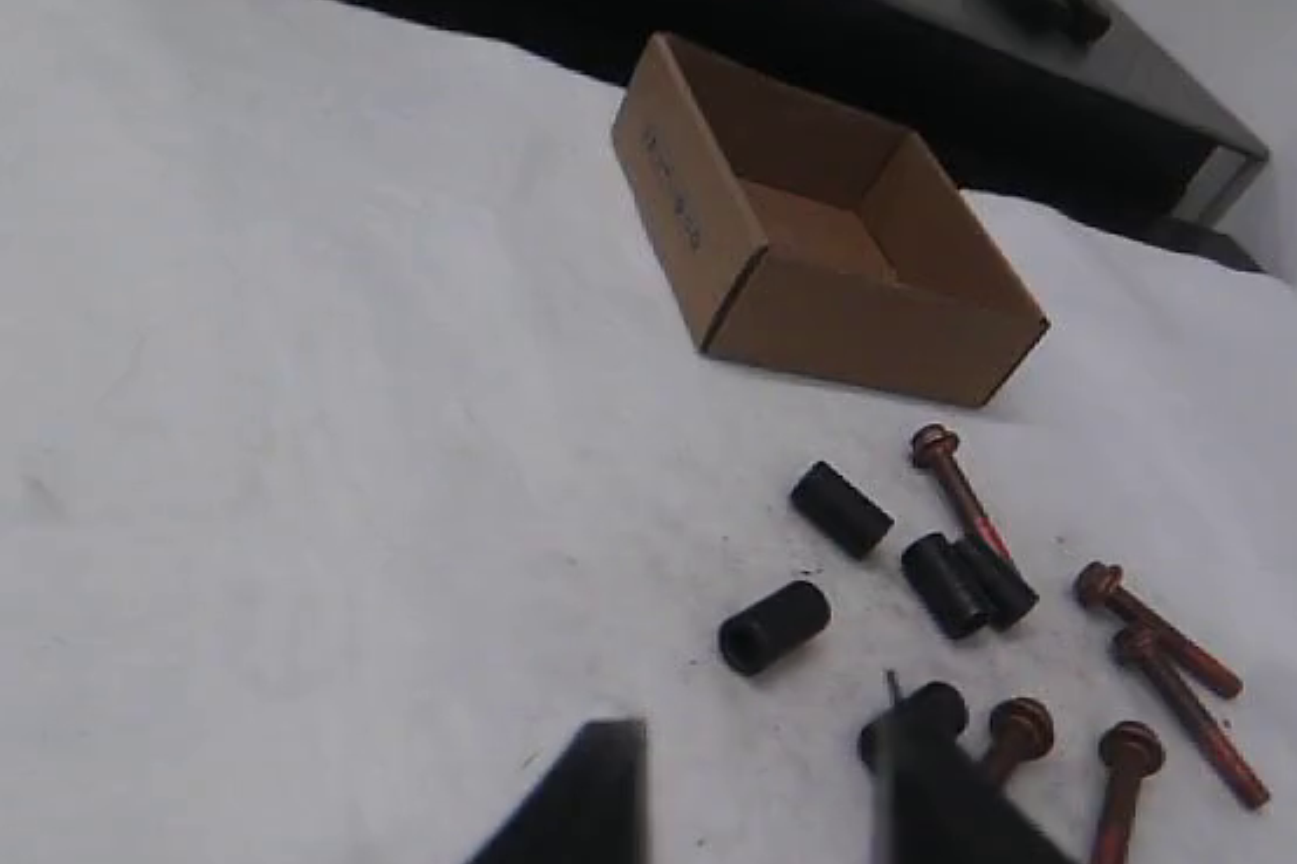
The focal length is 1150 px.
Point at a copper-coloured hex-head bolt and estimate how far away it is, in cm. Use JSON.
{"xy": [1021, 734], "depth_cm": 33.9}
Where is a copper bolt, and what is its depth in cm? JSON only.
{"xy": [1101, 584], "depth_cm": 41.3}
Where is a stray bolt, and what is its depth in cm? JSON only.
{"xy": [932, 443], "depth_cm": 42.6}
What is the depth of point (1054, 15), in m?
0.80
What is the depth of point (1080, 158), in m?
0.82
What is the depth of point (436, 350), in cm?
34.3
